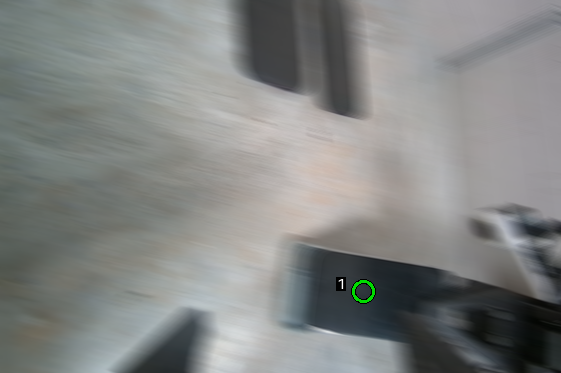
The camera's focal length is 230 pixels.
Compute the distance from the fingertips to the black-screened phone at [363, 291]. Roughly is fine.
Distance is 153 millimeters.

